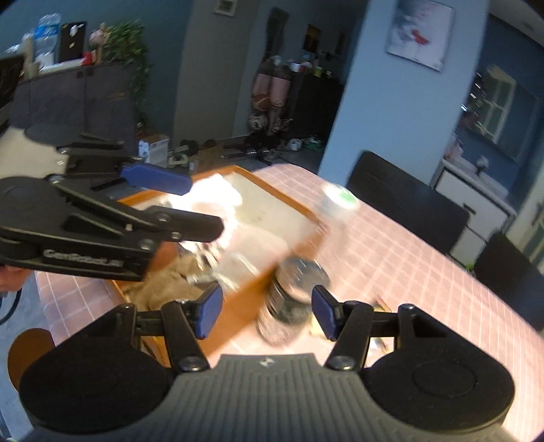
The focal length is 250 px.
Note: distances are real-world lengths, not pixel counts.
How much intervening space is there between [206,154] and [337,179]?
3.643 feet

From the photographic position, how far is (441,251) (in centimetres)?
62.3

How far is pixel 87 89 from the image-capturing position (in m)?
1.049

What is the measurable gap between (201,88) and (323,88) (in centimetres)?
170.3

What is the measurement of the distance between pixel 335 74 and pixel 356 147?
2.326m

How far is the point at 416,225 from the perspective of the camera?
661 millimetres

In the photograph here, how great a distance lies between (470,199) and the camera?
57.49 inches

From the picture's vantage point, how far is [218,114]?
238.8 cm

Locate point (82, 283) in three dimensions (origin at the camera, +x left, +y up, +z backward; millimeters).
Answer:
(293, -83, -309)

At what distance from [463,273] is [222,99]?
8.251ft

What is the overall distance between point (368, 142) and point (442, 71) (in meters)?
0.849

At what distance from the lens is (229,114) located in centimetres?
249.9

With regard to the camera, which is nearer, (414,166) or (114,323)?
(114,323)

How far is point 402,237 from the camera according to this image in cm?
60.6

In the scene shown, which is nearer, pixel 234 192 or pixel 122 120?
pixel 234 192

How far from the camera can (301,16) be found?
7.388 feet

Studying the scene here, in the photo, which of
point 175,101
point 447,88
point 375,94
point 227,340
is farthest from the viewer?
point 175,101

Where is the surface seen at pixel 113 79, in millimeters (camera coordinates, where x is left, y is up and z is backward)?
(977, 936, -1147)

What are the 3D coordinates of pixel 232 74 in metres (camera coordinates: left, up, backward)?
(0.388, 1.590, -2.227)

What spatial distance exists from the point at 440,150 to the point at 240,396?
196.0cm

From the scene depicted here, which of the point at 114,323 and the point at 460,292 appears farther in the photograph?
the point at 460,292

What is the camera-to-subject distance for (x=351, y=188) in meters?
0.754

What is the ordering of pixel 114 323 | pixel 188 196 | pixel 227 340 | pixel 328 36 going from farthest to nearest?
pixel 328 36 → pixel 188 196 → pixel 227 340 → pixel 114 323
